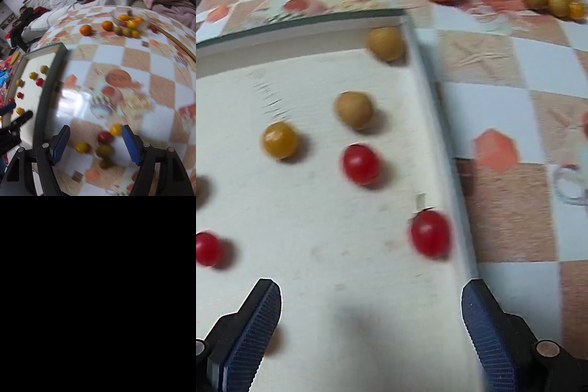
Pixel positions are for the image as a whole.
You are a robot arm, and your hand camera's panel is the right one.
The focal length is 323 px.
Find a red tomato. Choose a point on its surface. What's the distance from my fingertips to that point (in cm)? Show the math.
Where the fingertips would meet: at (370, 283), depth ≈ 13.1 cm
Red tomato: at (361, 164), depth ≈ 16.9 cm
Ahead = object depth - fingertip depth = 16.9 - 13.1 = 3.8 cm
Right of the fingertips ≈ -0.5 cm
Down from the fingertips ≈ -5.3 cm
Distance = √(ahead² + right² + down²) = √(3.8² + (-0.5)² + (-5.3)²) = 6.5 cm
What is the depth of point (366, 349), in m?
0.150
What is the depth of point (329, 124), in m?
0.202
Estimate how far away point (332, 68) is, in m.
0.223
